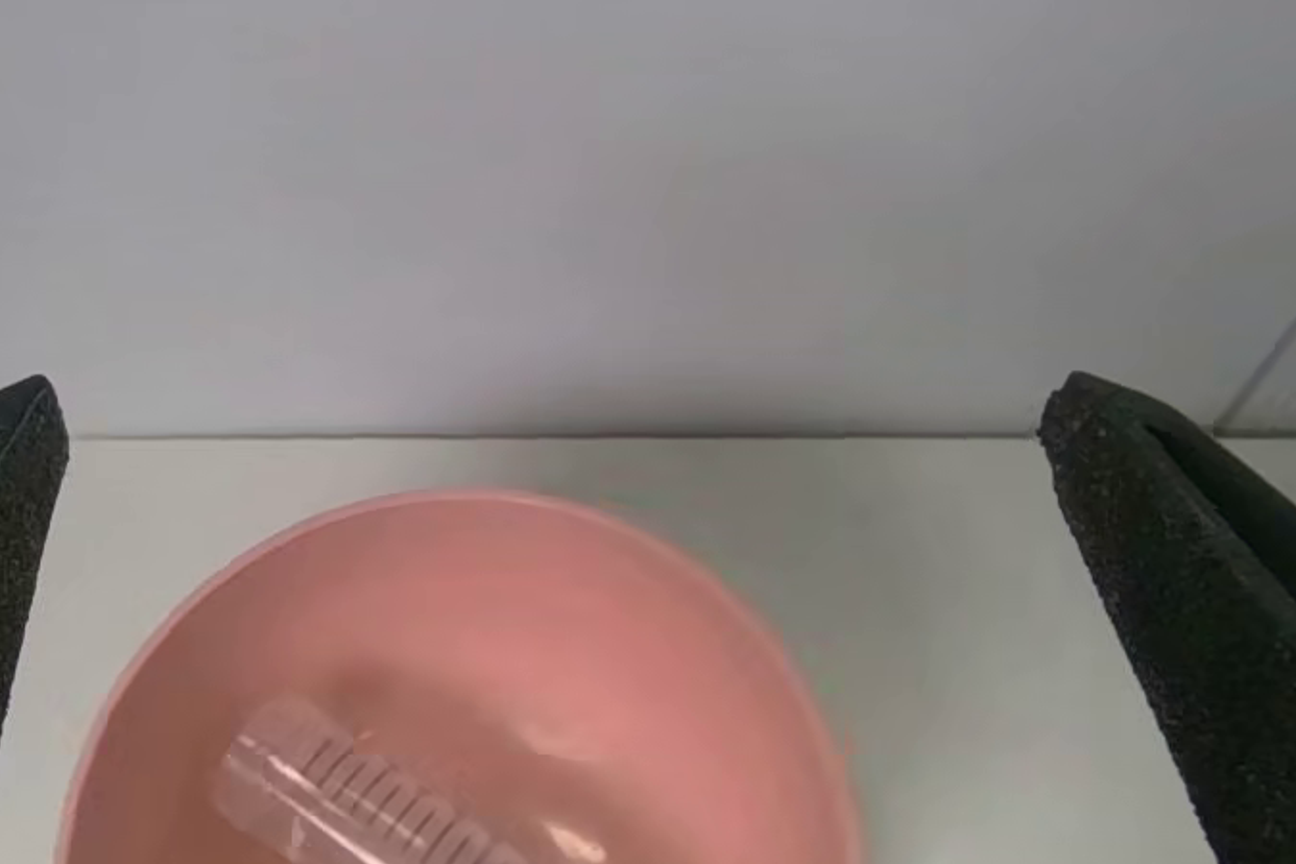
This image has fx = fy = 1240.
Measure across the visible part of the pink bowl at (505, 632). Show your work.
Physical size ≈ 14.9 cm
Edges: (67, 806), (850, 801)
Size in pixels = √((850 − 67)² + (806 − 801)²) = 783 px
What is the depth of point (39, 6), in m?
0.24
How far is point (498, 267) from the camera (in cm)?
30.7
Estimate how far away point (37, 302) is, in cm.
32.0
